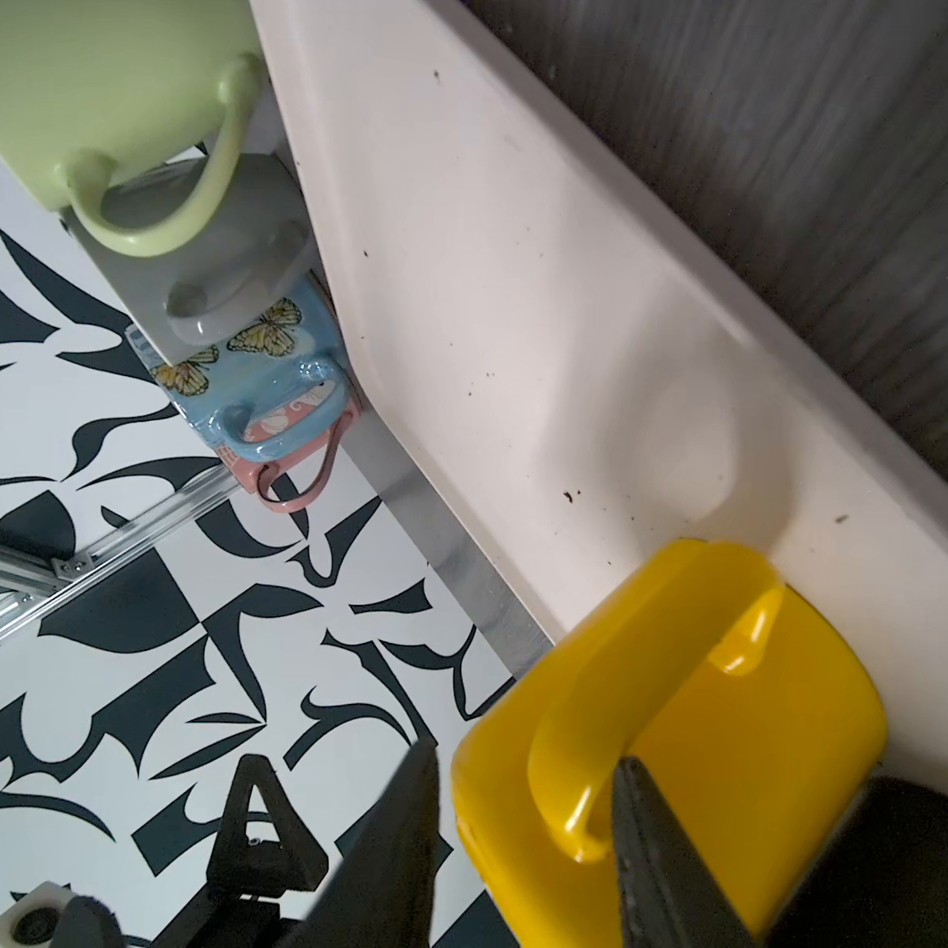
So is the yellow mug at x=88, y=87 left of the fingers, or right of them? Left!
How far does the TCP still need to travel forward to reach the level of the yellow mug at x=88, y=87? Approximately 15.4 centimetres.
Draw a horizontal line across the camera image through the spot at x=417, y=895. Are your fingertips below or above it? In the camera image, the fingertips are above the spot at x=417, y=895.
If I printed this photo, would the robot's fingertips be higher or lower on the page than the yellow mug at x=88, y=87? In the photo, the robot's fingertips appear lower than the yellow mug at x=88, y=87.
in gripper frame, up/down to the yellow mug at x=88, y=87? 11.9 centimetres up in the wrist view.
